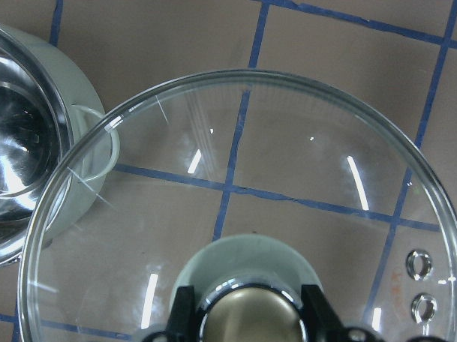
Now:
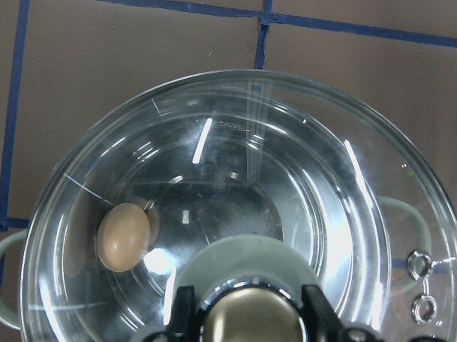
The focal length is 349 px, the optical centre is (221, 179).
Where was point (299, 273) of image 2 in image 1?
moved
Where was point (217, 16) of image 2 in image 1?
out of view
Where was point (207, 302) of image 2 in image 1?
moved
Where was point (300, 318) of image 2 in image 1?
moved
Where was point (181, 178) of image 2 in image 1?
out of view
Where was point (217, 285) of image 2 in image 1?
moved
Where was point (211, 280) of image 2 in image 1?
moved
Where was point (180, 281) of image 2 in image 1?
moved
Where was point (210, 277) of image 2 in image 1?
moved
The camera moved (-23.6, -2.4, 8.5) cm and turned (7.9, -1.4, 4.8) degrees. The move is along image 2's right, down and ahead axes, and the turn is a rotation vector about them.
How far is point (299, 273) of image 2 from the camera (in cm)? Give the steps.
Same point in image 1: it moved, so can't triangulate
Estimated depth ≈ 15.8 cm
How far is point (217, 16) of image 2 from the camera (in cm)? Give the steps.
Same point in image 1: out of view, so can't triangulate
Estimated depth ≈ 35.5 cm
